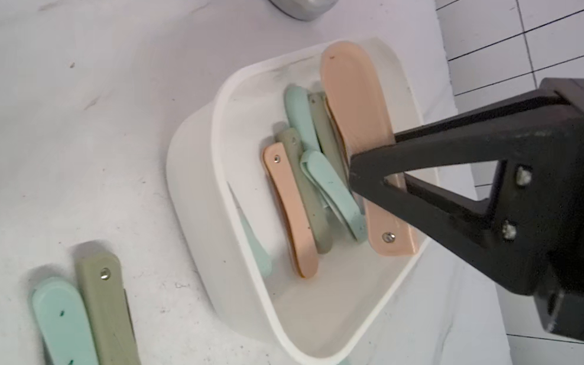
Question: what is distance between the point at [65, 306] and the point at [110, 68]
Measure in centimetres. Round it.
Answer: 13cm

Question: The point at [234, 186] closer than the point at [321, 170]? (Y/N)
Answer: Y

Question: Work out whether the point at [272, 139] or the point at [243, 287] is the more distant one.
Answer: The point at [272, 139]

